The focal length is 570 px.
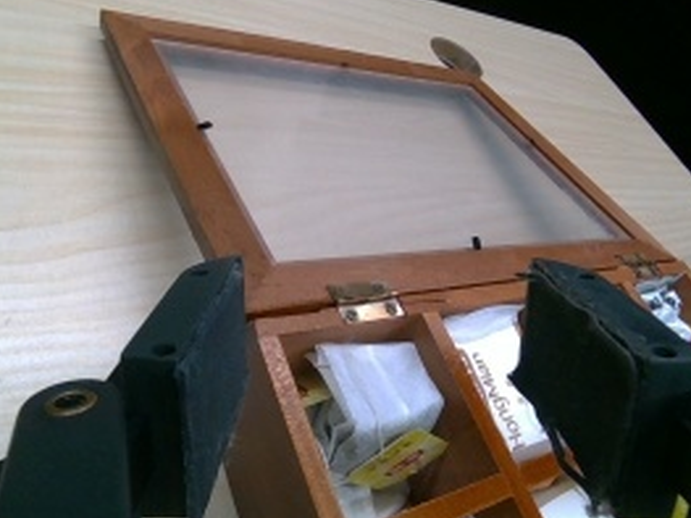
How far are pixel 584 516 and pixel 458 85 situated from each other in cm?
29.6

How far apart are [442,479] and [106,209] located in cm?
16.1

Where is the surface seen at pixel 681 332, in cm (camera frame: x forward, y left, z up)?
(27.6, -16.3, -3.6)

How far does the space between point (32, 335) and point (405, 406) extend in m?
0.122

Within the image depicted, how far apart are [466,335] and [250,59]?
0.621 feet

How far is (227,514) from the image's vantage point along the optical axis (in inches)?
6.95

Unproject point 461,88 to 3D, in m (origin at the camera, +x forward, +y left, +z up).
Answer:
(0.398, -0.080, 0.118)

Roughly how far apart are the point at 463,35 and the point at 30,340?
43.7 cm

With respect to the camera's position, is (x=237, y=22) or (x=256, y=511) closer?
(x=256, y=511)

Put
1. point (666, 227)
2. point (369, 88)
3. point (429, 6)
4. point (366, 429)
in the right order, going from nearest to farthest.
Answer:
point (366, 429)
point (369, 88)
point (666, 227)
point (429, 6)

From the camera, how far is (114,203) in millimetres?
227

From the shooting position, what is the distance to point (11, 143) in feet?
0.727

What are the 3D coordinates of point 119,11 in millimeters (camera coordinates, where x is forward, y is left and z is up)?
(277, 110, 120)

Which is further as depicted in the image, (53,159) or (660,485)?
(53,159)

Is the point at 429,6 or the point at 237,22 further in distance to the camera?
the point at 429,6

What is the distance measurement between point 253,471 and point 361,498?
0.035 metres

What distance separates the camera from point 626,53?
113.3 centimetres

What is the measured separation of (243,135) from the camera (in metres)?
0.265

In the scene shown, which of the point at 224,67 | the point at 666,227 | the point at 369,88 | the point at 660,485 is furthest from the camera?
the point at 666,227

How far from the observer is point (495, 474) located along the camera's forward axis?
0.552 feet

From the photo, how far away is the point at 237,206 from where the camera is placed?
0.659 feet

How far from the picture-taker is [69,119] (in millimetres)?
242

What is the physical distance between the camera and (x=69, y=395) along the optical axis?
0.066 m
